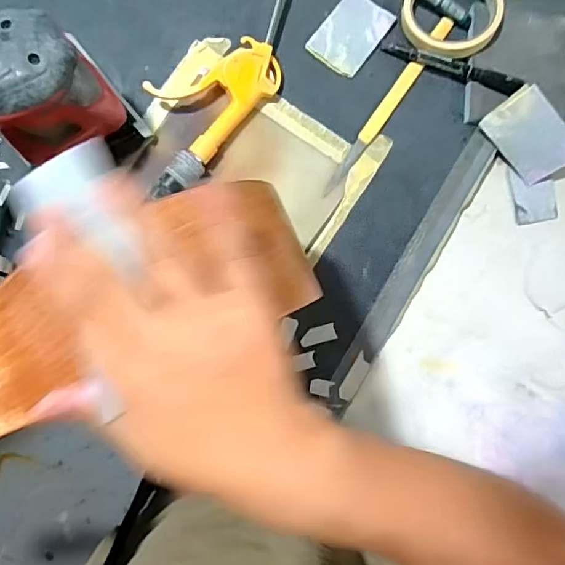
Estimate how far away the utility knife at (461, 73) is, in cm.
47.2
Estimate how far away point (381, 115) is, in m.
0.482
